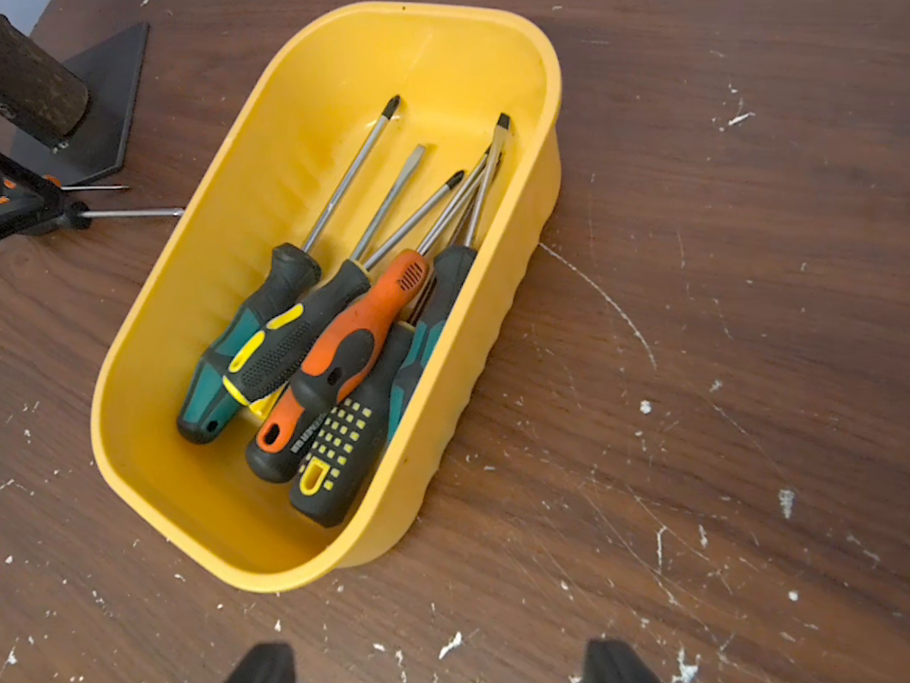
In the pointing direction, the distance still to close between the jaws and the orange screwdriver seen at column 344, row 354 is 16.6 cm.
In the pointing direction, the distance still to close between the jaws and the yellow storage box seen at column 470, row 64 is 25.0 cm.
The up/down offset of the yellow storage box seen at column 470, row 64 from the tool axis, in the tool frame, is 7.8 cm up.
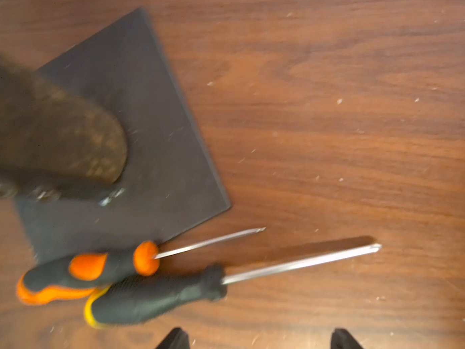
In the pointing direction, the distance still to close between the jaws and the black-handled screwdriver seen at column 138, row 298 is 3.5 cm.
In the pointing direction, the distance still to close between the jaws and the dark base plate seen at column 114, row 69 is 12.0 cm.
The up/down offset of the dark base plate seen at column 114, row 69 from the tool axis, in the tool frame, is 9.5 cm up.
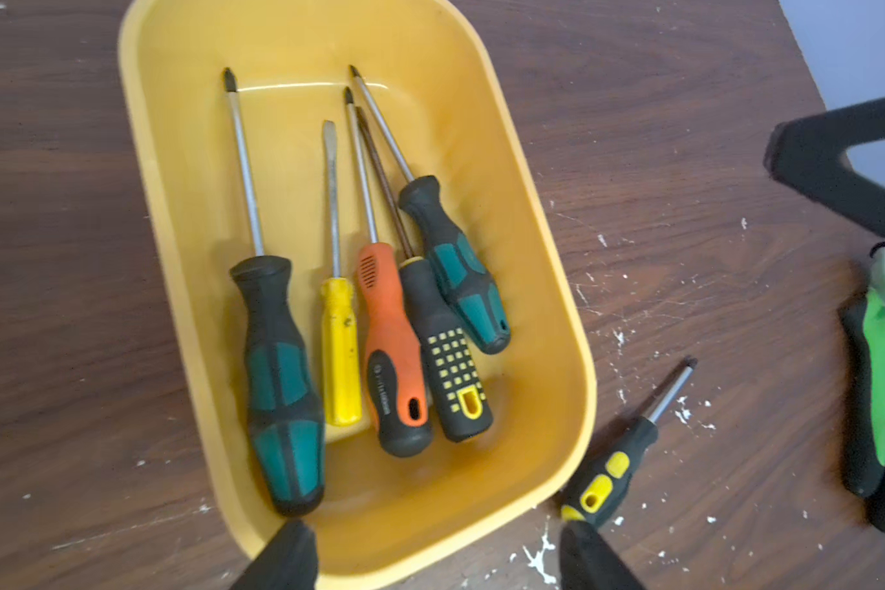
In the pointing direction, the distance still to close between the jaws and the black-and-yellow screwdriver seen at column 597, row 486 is 10.8 cm.
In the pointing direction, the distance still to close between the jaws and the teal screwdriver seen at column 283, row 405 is 8.0 cm.
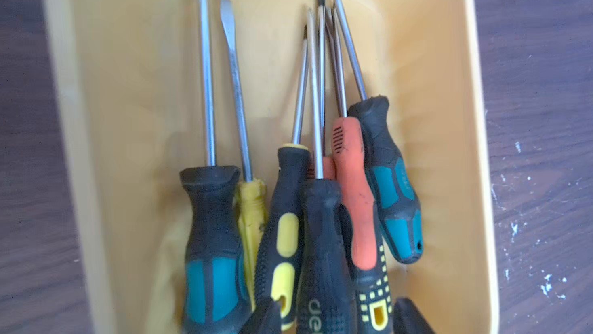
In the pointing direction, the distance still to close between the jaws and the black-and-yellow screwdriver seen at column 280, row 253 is 2.9 cm.
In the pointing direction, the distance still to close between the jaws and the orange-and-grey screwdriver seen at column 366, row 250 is 3.4 cm.
